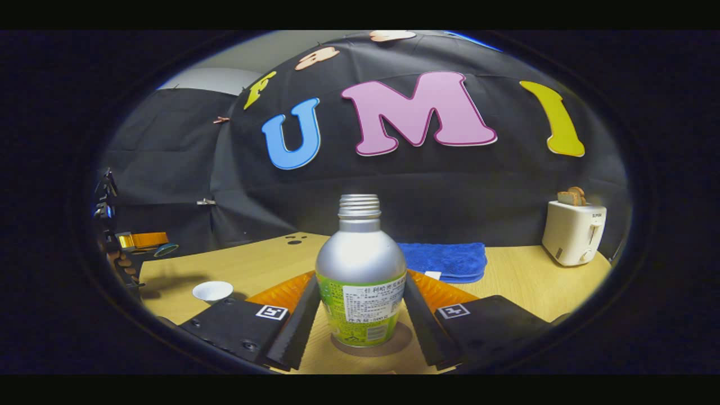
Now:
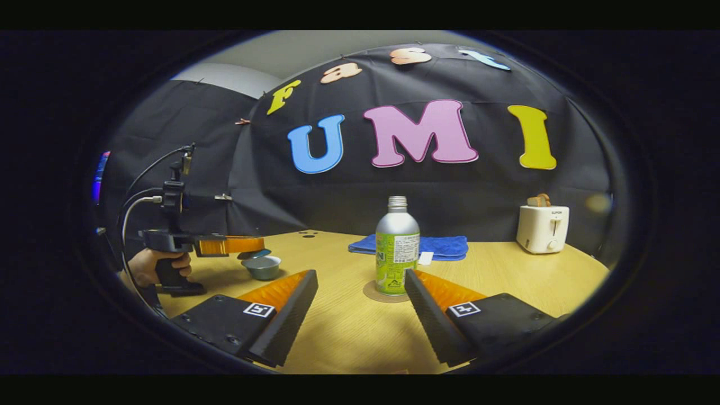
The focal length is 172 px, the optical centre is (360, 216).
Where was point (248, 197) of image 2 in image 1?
[232, 200]
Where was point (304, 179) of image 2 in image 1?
[282, 176]
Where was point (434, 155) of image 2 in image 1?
[438, 137]
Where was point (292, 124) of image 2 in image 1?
[266, 115]
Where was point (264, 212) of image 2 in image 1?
[249, 216]
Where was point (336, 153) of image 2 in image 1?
[313, 143]
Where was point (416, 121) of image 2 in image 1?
[409, 96]
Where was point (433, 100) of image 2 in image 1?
[427, 72]
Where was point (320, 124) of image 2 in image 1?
[294, 111]
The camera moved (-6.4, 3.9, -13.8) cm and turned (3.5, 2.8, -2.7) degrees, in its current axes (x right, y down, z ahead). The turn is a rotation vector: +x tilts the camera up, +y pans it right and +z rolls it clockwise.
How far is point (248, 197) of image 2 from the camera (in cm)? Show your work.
Match in image 1: (232, 200)
Lens distortion: too large to triangulate
Depth ≈ 68.4 cm
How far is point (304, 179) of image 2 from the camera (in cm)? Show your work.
Match in image 1: (282, 176)
Lens distortion: too large to triangulate
Depth ≈ 72.9 cm
